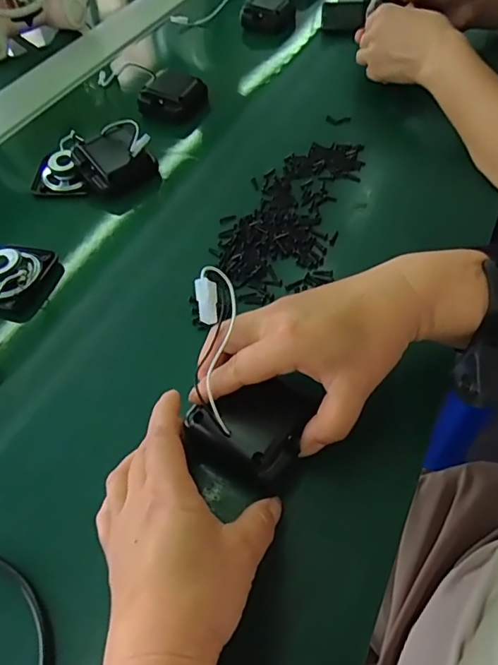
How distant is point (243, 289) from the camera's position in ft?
1.37

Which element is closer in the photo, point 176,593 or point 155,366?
point 176,593

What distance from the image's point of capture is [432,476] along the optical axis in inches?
19.55

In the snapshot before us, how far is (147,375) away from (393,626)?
290 mm

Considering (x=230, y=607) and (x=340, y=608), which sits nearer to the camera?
(x=230, y=607)

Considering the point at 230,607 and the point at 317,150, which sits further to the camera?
the point at 317,150

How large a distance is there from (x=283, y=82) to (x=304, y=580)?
0.63 meters

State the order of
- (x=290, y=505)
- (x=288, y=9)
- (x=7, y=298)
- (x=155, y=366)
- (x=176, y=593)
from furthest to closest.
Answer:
(x=288, y=9) → (x=7, y=298) → (x=155, y=366) → (x=290, y=505) → (x=176, y=593)

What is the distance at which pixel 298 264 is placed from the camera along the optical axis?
43.2 cm

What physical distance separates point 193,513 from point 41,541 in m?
0.13

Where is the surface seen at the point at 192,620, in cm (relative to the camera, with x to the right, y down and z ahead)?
(-2.3, 12.0, 21.3)

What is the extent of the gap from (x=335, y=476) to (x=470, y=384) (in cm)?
10.0

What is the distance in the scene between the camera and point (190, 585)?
0.722 feet

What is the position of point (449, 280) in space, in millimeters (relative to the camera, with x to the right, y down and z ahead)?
(114, -30, 290)

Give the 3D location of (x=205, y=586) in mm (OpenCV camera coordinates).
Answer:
(-19, 111, 222)

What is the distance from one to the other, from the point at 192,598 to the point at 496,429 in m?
0.89

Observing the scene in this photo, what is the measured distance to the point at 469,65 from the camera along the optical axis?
480 mm

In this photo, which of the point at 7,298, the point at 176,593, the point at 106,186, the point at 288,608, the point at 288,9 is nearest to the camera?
the point at 176,593

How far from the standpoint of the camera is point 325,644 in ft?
0.86

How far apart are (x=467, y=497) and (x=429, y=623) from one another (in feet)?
0.39

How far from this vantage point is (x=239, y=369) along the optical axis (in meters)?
0.29

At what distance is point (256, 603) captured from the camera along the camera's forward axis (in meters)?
0.27

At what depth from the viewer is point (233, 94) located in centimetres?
105.4
